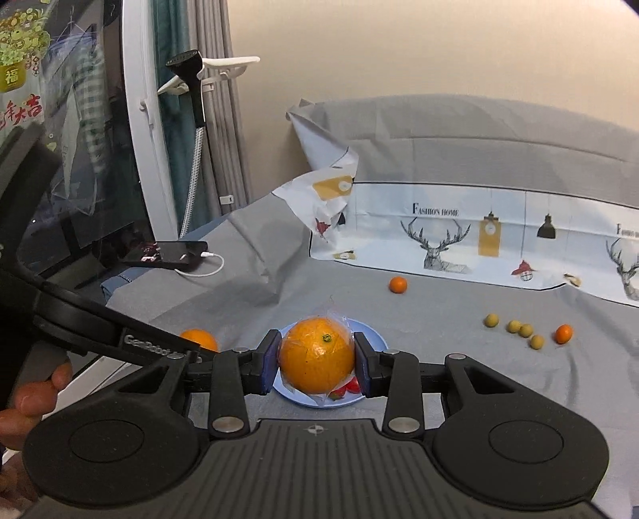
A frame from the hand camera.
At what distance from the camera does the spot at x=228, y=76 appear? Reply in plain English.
Approximately 75.1 cm.

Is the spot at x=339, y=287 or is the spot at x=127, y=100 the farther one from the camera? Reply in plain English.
The spot at x=127, y=100 is further.

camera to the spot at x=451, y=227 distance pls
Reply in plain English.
72.7 cm, roughly.

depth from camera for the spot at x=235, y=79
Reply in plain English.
The depth is 101.0 cm.

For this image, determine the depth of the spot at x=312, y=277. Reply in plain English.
Looks like 70.3 cm.

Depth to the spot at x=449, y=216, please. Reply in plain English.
The depth is 72.0 cm.

